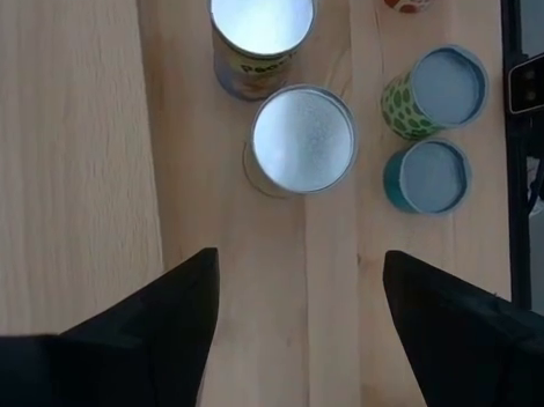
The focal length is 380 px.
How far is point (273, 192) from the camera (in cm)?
31.9
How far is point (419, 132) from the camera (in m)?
0.31
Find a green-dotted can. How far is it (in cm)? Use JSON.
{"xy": [433, 98], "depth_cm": 28.8}
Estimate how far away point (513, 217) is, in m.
0.35
